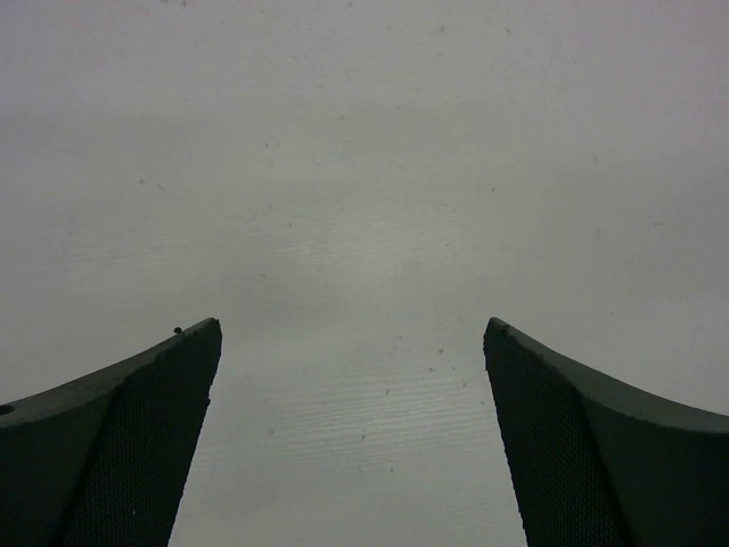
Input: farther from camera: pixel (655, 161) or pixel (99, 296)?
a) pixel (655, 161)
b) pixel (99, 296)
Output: a
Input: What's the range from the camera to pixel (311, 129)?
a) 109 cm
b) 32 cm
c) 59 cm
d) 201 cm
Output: b
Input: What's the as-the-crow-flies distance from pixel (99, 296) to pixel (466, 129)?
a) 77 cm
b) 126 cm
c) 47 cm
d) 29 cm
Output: d
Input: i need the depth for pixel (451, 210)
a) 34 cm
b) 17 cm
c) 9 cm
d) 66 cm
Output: a
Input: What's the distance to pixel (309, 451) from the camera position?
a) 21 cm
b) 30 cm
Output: b
